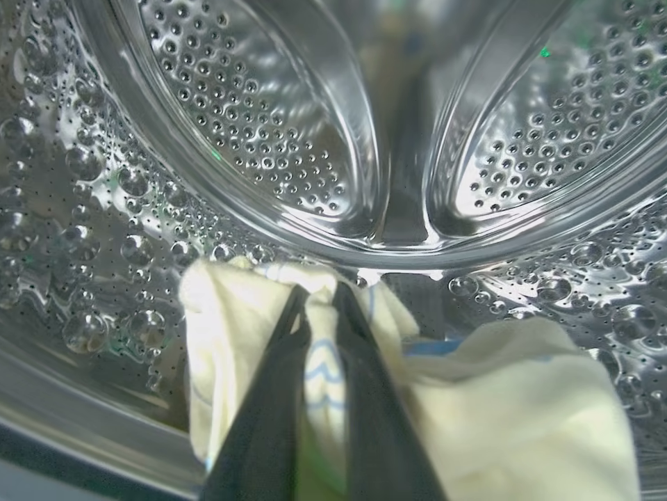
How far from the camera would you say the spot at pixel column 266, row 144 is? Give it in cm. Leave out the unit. 33.5
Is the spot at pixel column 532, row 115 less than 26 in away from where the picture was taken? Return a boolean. true
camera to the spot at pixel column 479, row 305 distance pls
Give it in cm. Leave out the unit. 32.7
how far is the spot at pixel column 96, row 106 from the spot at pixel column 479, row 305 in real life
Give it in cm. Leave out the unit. 37.5
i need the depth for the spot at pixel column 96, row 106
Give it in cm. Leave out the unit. 25.9
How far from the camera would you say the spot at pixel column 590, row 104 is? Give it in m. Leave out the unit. 0.279
